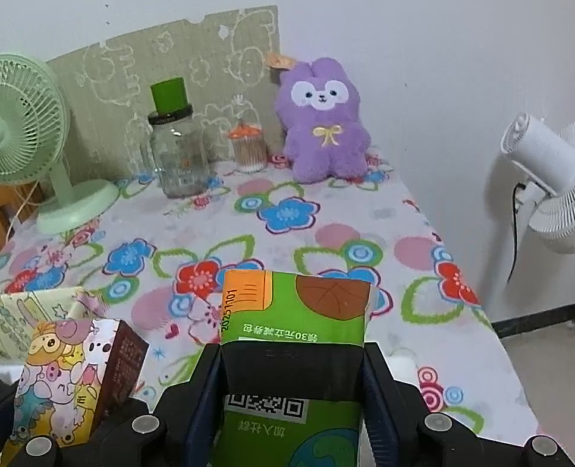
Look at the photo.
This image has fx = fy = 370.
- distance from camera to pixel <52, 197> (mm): 617
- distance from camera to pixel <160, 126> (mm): 512
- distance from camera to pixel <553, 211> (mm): 554
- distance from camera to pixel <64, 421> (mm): 95
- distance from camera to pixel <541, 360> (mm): 974
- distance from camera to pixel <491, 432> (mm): 207
